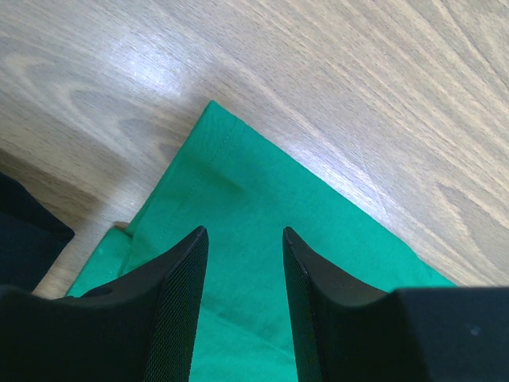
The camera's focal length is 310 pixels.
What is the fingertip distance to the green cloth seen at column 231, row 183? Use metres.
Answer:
Distance is 0.04 m.
